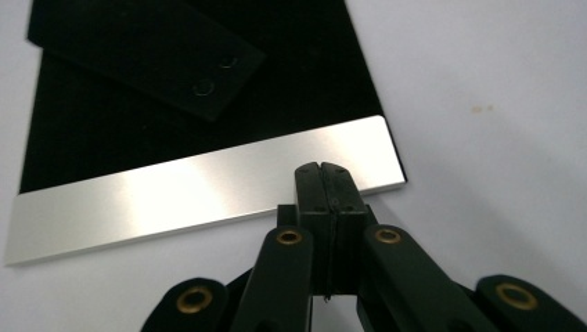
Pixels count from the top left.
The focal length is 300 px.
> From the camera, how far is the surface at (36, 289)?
11.9 cm.
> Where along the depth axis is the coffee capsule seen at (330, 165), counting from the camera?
Not in view.
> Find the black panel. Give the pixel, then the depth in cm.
(139, 125), 13.6 cm
